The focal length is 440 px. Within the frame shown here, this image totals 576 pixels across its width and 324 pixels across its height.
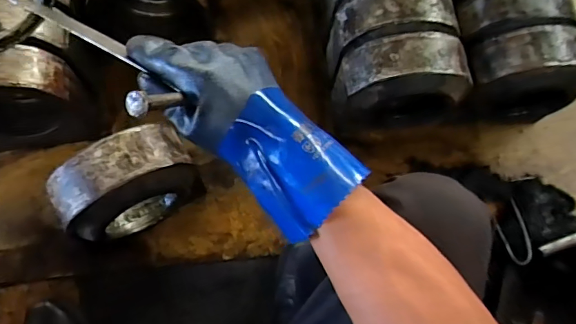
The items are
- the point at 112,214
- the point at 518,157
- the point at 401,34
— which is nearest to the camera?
the point at 112,214

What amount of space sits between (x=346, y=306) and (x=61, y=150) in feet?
2.56

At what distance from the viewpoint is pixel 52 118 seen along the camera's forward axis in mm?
888

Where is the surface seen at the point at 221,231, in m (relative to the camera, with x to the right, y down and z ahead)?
(-0.133, 0.140, 0.868)

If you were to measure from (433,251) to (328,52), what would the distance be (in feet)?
2.21

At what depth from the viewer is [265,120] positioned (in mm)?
351

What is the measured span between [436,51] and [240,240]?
50.3 centimetres

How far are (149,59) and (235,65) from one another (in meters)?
0.07

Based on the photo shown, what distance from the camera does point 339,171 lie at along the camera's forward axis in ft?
1.16

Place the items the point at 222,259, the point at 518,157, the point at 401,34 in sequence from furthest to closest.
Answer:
the point at 518,157 → the point at 222,259 → the point at 401,34

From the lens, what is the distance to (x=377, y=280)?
33.5cm

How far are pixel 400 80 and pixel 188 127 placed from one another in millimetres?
477

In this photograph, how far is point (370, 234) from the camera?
34.1cm

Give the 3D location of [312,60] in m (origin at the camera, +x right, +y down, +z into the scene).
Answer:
(0.054, -0.230, 0.990)

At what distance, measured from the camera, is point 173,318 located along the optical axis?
80.8 centimetres

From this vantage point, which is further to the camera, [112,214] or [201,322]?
[201,322]

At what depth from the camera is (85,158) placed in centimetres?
64.1

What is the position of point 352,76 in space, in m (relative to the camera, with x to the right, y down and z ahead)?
(0.115, -0.152, 0.781)

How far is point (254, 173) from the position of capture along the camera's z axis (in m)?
0.36

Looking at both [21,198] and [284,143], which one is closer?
[284,143]

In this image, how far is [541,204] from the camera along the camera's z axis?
0.90 m

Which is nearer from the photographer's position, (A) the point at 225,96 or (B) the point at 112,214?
(A) the point at 225,96

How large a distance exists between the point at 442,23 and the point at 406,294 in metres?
0.61
